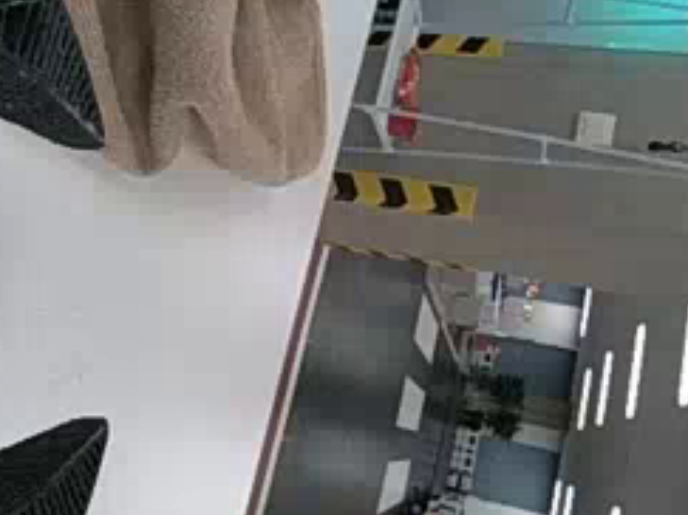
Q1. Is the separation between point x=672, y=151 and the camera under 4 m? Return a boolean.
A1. true

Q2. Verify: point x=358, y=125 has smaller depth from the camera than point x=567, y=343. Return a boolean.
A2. true

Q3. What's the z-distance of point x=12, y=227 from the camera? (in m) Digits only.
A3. 0.25

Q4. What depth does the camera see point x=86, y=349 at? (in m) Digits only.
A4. 0.31

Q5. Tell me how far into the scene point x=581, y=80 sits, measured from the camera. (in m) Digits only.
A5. 2.26

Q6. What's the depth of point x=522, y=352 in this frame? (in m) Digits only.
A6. 14.11

